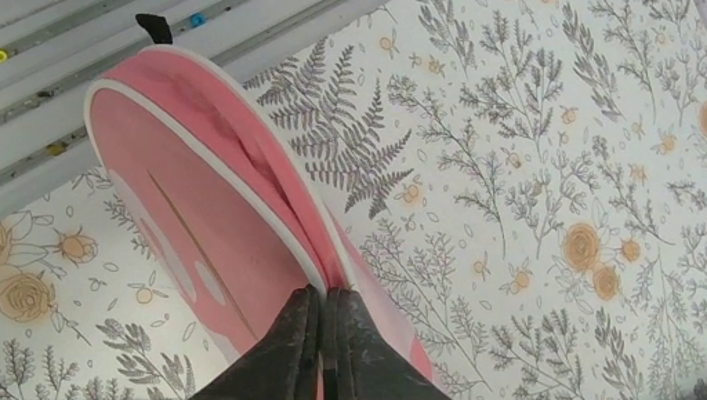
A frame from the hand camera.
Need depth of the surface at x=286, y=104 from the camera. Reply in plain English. The surface at x=286, y=104 is at a depth of 39.4 cm.
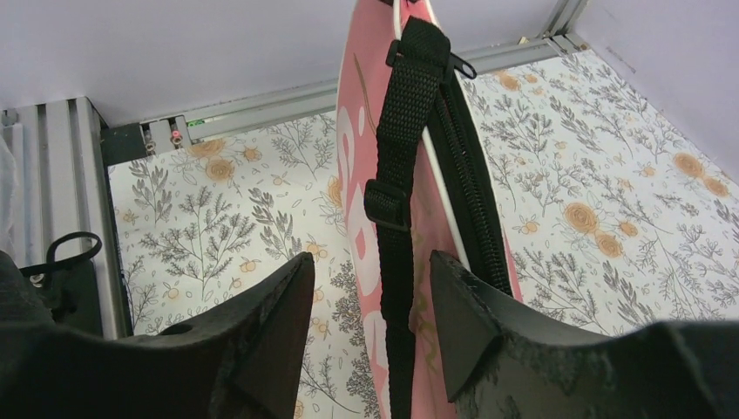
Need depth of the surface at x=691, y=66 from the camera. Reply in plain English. The surface at x=691, y=66 is at a depth of 51.1 cm.
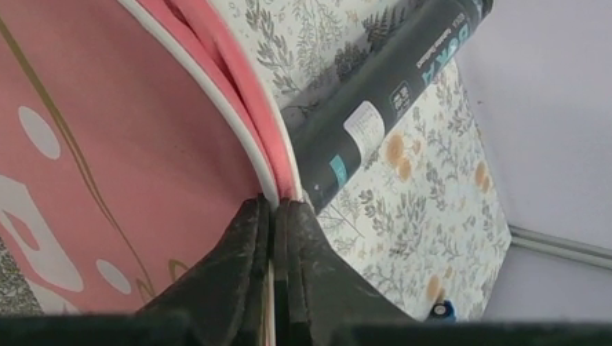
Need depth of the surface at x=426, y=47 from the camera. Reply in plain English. The surface at x=426, y=47 is at a depth of 60.1 cm.
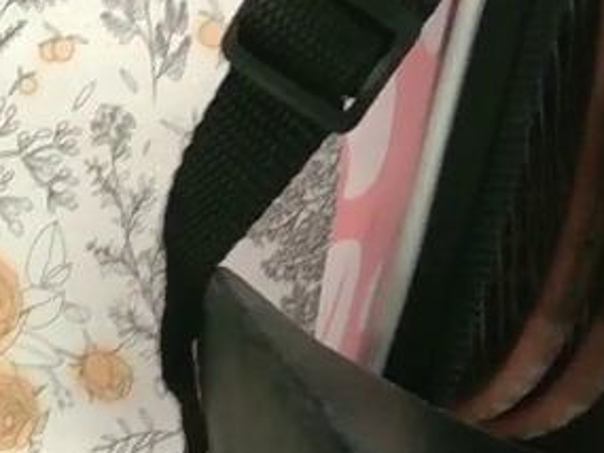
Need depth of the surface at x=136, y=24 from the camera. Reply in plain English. The surface at x=136, y=24 is at a depth of 36.0 cm.
